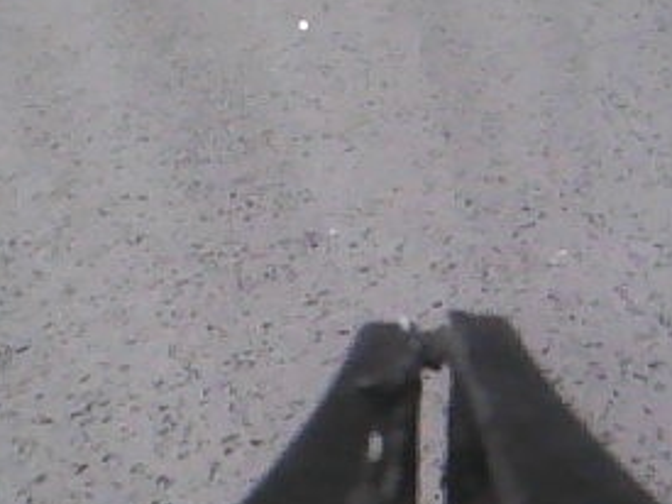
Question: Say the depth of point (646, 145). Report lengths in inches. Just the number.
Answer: 13.0

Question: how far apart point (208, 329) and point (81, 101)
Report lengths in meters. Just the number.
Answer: 0.171

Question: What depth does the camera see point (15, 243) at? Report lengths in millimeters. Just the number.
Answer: 349

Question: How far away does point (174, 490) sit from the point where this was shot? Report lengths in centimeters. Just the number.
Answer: 24.5

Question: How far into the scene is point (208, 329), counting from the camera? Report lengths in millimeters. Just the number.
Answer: 292

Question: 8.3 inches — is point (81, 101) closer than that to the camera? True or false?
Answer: false

